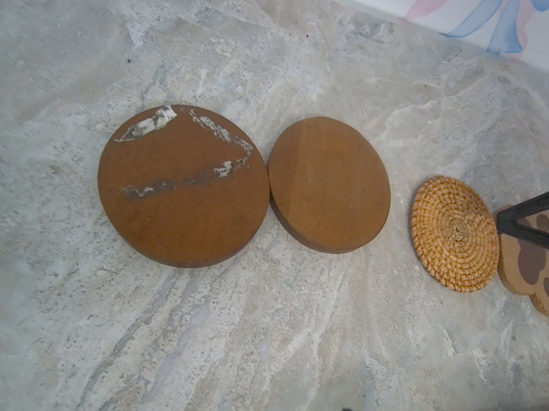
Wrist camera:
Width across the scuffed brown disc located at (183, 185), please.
10.9 cm
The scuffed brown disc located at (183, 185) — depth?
21.4 cm
